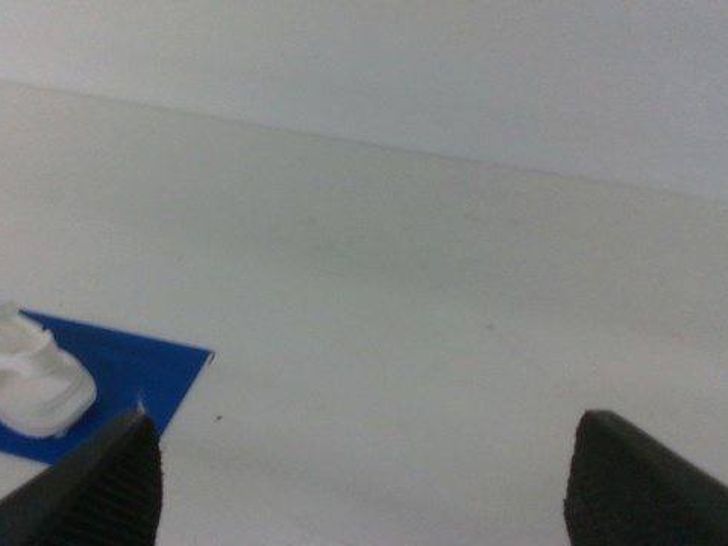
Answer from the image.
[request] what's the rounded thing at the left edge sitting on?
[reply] it's sitting on a flat blue piece that looks like a mat.
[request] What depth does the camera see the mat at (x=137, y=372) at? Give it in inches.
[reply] 15.9
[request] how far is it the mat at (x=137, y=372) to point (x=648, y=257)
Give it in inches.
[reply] 14.8
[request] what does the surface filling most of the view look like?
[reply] plain, whitish, with a few small dark specks
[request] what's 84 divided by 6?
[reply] 14
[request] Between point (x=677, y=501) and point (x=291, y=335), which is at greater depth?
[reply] point (x=291, y=335)
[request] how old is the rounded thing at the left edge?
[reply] can't tell from the photo
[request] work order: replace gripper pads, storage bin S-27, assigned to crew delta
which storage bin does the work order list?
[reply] S-27
